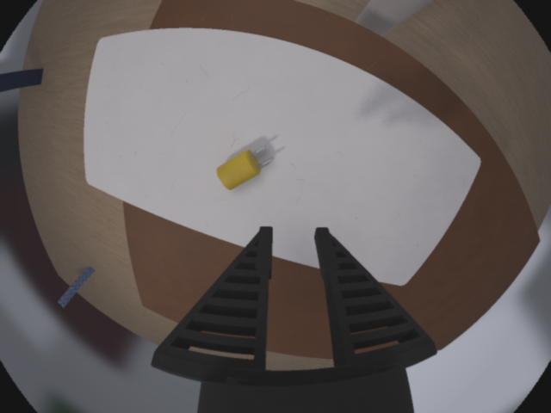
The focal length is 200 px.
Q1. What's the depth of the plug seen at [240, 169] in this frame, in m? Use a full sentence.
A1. Along the camera's viewing axis, the plug seen at [240, 169] is 0.169 m out.

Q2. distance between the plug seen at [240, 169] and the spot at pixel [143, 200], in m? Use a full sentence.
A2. Going straight from the plug seen at [240, 169] to the spot at pixel [143, 200] covers 0.157 m.

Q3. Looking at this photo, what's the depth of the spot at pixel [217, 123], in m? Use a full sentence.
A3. In camera coordinates, the spot at pixel [217, 123] has a depth of 0.174 m.

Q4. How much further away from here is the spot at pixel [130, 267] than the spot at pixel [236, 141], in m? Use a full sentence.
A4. From the camera, the spot at pixel [130, 267] is more distant than the spot at pixel [236, 141] by 1.509 m.

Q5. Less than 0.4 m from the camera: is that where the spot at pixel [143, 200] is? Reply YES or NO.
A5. YES

